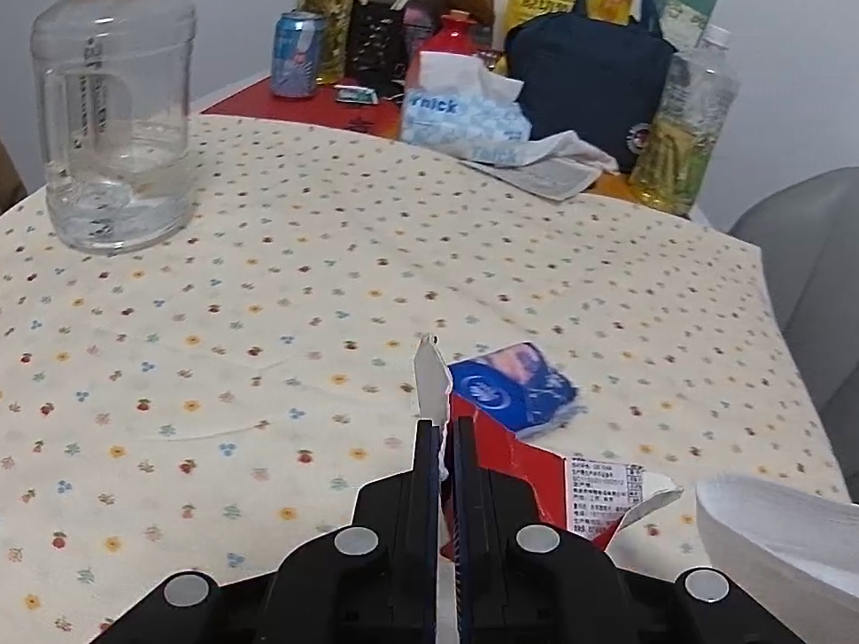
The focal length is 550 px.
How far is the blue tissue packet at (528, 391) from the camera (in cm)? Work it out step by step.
Actual size ~ 5.9 cm
Edges: (477, 358), (565, 416)
Size in pixels = sqrt((565 - 477)**2 + (416 - 358)**2) = 105 px
Distance = focal length * actual size / size in pixels = 550 * 5.9 / 105 = 30.9 cm
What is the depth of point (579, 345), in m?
0.361
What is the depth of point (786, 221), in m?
0.610
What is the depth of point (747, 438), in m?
0.313
